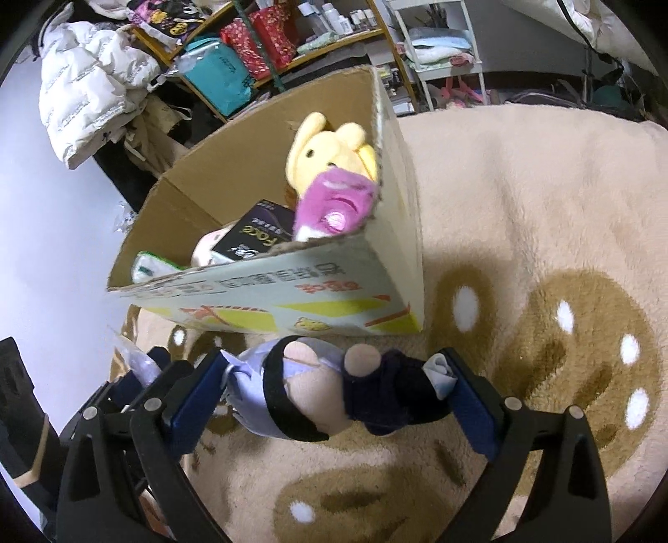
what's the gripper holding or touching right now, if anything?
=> it has a small plush doll in dark and pale lilac clothes between its jaws.
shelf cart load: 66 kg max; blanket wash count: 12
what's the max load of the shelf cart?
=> the shelf cart's max load is 66 kg.
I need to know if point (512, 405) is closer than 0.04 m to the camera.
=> No
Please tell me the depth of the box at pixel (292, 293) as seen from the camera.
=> 0.106 m
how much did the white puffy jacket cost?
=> can't tell from the photo
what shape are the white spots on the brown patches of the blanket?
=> roughly oval
